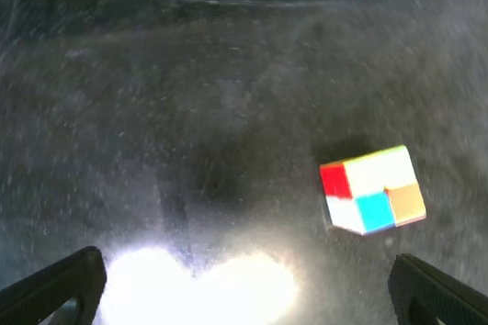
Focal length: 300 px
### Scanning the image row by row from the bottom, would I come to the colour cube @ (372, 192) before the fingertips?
no

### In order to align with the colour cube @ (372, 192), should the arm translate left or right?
right

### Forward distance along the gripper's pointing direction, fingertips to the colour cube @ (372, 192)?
103 millimeters

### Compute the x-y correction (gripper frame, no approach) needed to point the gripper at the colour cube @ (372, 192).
85 millimeters to the right, 43 millimeters down

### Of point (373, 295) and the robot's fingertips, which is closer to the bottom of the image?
point (373, 295)

